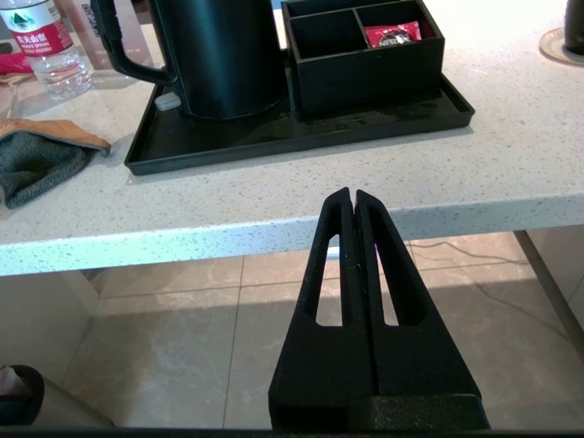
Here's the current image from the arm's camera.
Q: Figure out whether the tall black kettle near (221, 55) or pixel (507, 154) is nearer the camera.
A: Pixel (507, 154)
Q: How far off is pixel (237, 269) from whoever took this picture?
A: 145.2 cm
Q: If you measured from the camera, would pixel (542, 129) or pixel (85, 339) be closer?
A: Pixel (542, 129)
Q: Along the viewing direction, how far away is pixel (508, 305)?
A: 116.5 cm
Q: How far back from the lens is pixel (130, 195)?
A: 39.0 cm
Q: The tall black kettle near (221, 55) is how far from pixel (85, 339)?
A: 123.0 cm
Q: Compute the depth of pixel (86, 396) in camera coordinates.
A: 119.0 cm
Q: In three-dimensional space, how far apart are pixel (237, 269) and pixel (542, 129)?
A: 119.2 cm
